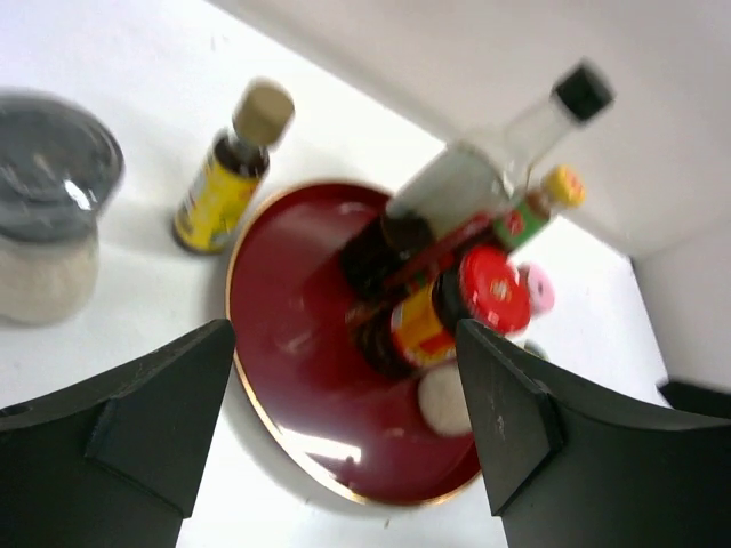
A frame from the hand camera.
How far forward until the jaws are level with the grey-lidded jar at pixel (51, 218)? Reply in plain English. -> The gripper's remaining advance to be level with the grey-lidded jar at pixel (51, 218) is 0.060 meters.
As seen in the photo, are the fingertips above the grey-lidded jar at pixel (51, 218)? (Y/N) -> N.
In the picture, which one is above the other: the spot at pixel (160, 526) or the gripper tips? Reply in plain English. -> The gripper tips appear above the spot at pixel (160, 526) in the picture.
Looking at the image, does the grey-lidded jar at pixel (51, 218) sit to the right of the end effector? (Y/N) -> N
